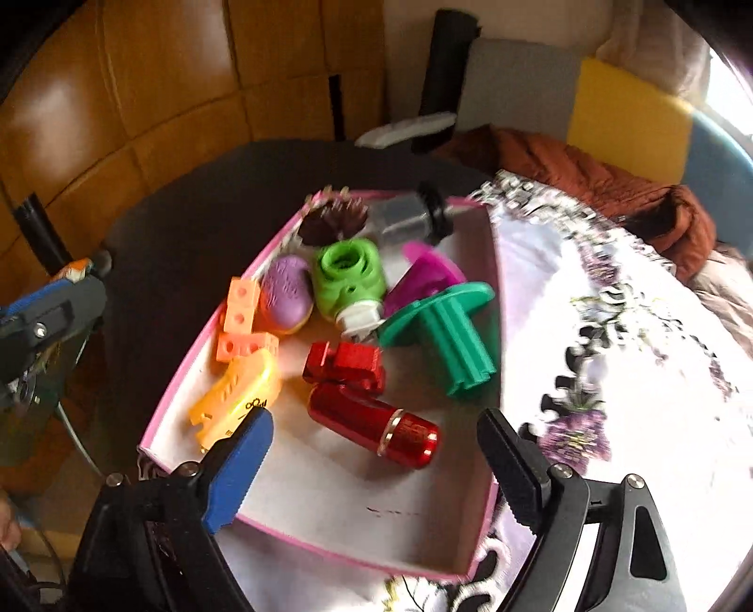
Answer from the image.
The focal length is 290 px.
Q: Putting the red cylinder at (390, 432) and the red plastic block at (231, 345) in a lunchbox without changing their sideways order in the image, on which side does the red plastic block at (231, 345) end up: right or left?
A: left
Q: If the gripper is at the image centre, which way, right or left, must it move in the image to reach the red plastic block at (231, 345)?
A: left
Q: Which half of the photo, left or right, would you crop off to get rid of the part of the cloth at (524, 156)?
A: right
